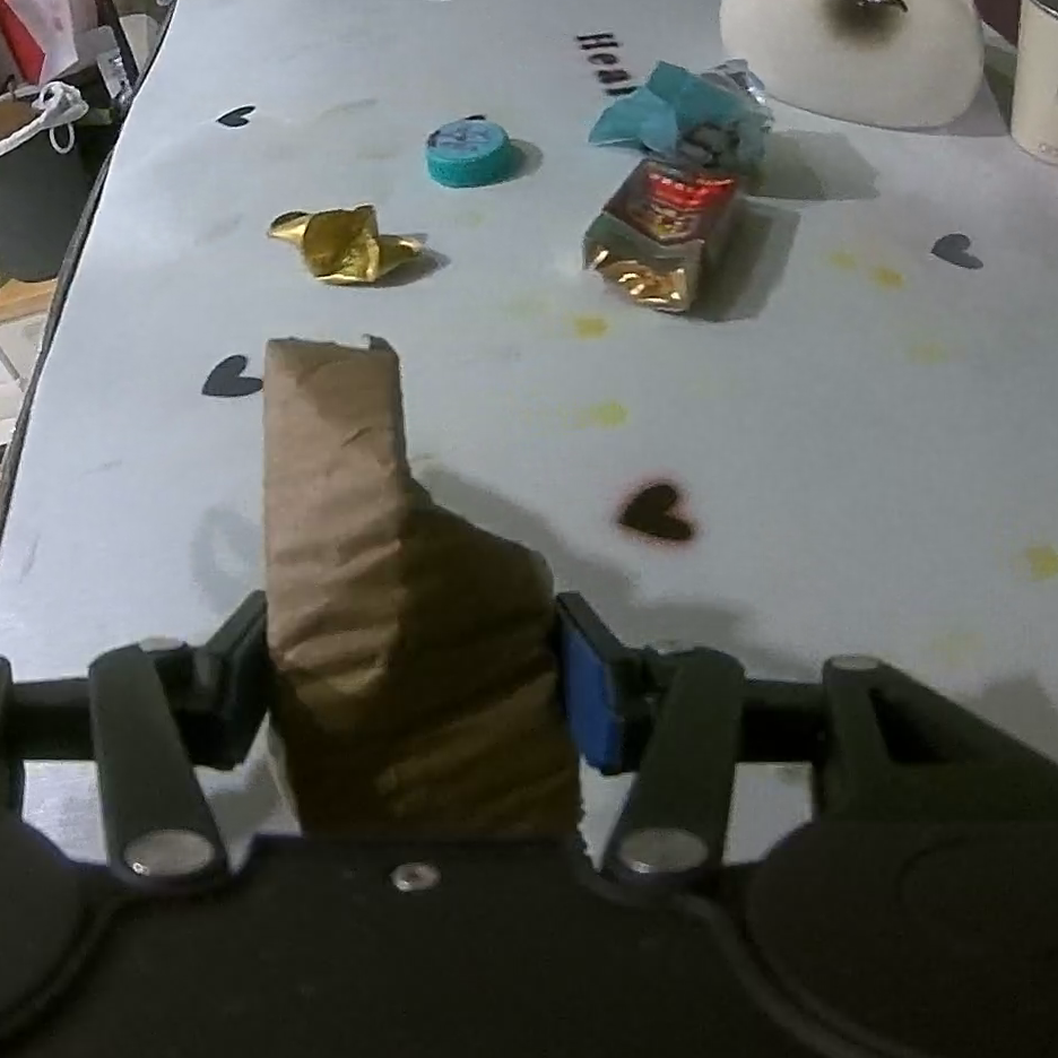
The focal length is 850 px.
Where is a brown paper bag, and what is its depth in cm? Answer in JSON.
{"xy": [407, 626], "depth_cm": 11.2}
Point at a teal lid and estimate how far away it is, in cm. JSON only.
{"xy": [470, 152], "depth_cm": 44.6}
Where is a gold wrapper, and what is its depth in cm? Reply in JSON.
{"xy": [345, 249], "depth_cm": 41.0}
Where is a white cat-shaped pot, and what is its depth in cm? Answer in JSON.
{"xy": [853, 24], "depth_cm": 40.4}
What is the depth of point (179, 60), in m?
0.64
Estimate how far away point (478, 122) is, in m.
0.47
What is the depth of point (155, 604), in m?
0.31
